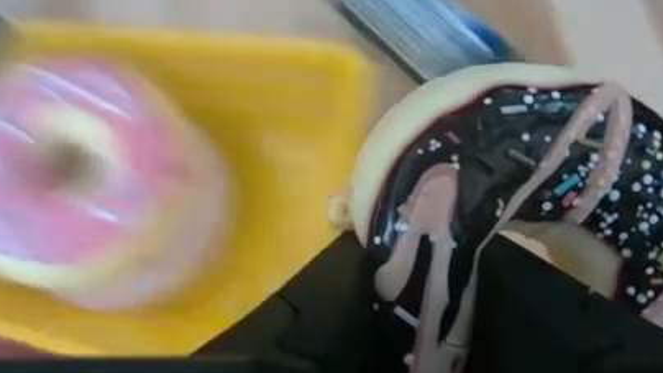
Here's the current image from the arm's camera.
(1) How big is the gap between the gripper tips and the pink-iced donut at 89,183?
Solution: 12.8 cm
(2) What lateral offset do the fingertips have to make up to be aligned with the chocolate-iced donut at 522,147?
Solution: 1.5 cm right
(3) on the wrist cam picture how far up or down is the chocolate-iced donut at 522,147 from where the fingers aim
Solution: 2.6 cm up
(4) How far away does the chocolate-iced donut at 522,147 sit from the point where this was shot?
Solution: 8.8 cm
